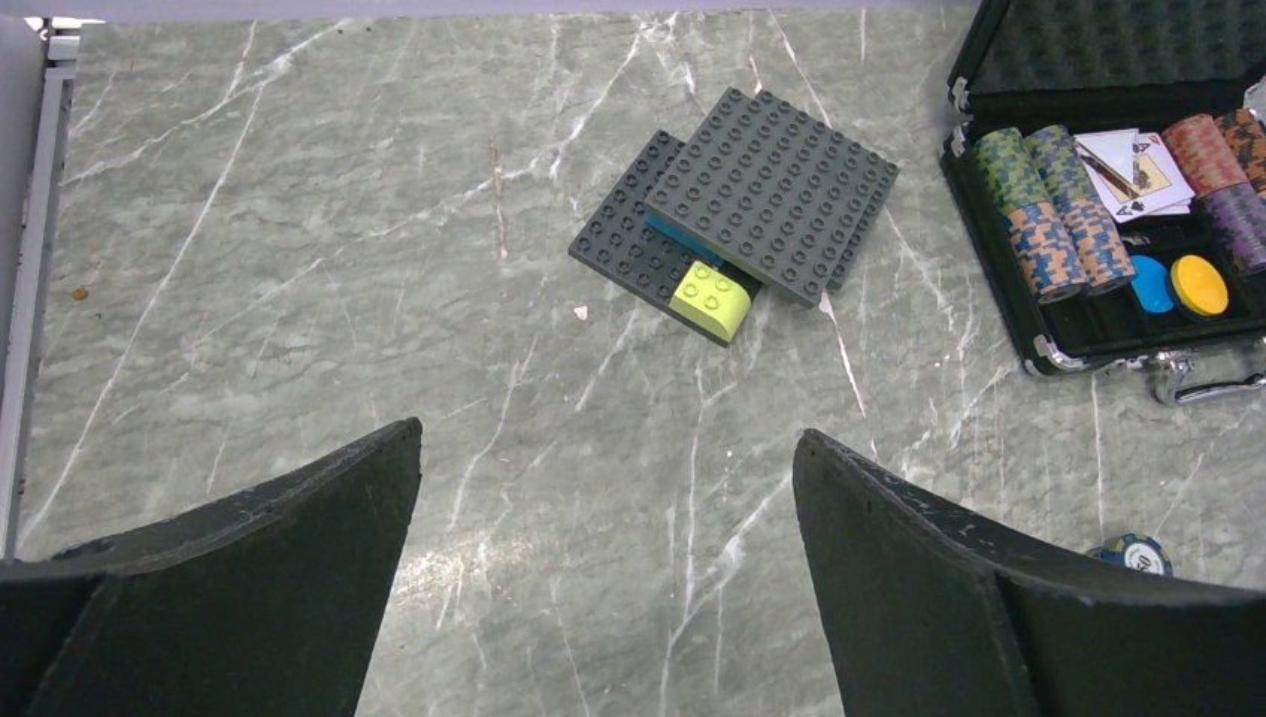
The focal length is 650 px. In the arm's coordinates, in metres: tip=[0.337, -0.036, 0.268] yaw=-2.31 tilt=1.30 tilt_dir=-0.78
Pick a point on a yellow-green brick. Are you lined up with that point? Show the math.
Yellow-green brick: pixel (709, 299)
Where the gripper would land if lowered straight down: (560, 561)
Offset right in the image ≈ 0.088 m
Offset up in the image ≈ 0.163 m
Image right, in the arm's axes = (cos(yaw), sin(yaw)) = (cos(-2.31), sin(-2.31)) = (-0.674, -0.739)
Image up, in the arm's axes = (-sin(yaw), cos(yaw)) = (0.739, -0.674)
Move = offset right · image right + offset up · image up = 0.088 · (-0.674, -0.739) + 0.163 · (0.739, -0.674) = (0.061, -0.175) m
Goal = tip + move = (0.337, -0.036) + (0.061, -0.175) = (0.398, -0.211) m
Distance to move = √(0.061² + (-0.175)²) = 0.185 m
Lined up (within 0.02 m)? 0.185 ≥ 0.02, so no
